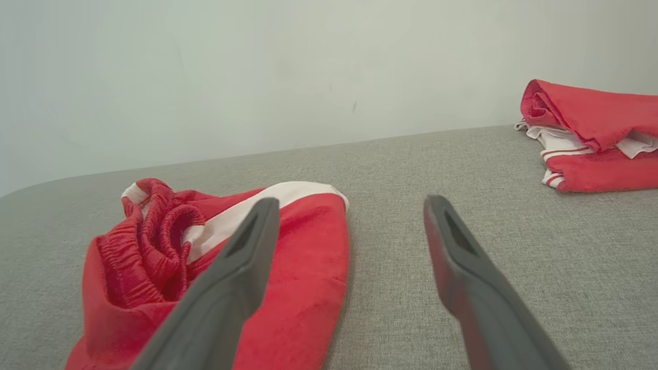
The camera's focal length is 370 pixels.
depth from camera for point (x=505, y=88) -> Point (x=505, y=88) has a depth from the camera of 55.4 centimetres.
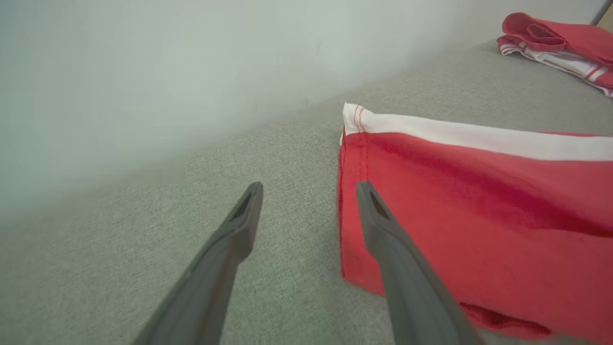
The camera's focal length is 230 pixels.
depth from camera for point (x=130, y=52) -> Point (x=130, y=52) has a depth from the camera of 26.7 centimetres.
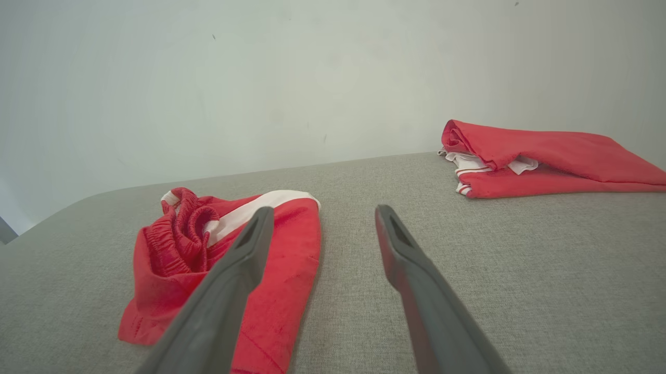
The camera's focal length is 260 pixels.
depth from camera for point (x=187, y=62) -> Point (x=187, y=62) has a depth from the camera of 55.7 centimetres.
